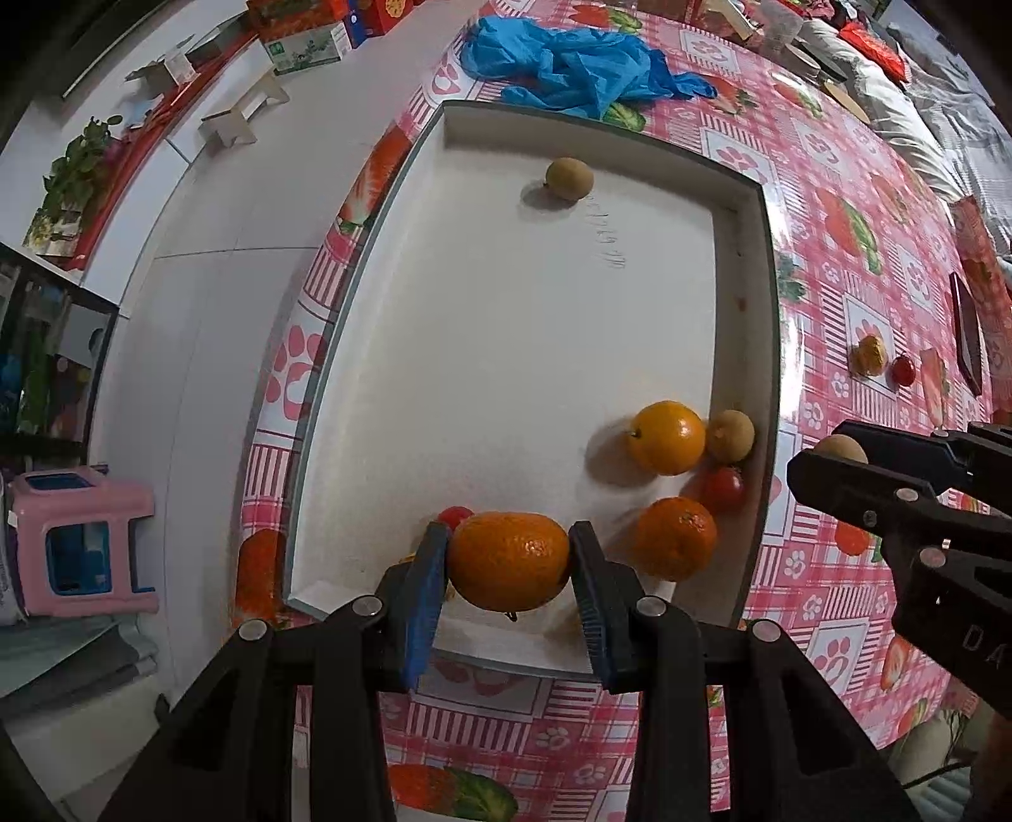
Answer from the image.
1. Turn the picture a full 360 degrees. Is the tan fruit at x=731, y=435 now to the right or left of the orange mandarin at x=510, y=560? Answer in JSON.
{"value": "right"}
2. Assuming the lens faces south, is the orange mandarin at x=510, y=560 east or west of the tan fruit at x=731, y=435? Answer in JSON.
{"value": "east"}
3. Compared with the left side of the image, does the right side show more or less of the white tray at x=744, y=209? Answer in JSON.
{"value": "more"}
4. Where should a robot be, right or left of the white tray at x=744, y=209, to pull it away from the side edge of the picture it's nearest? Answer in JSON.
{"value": "left"}
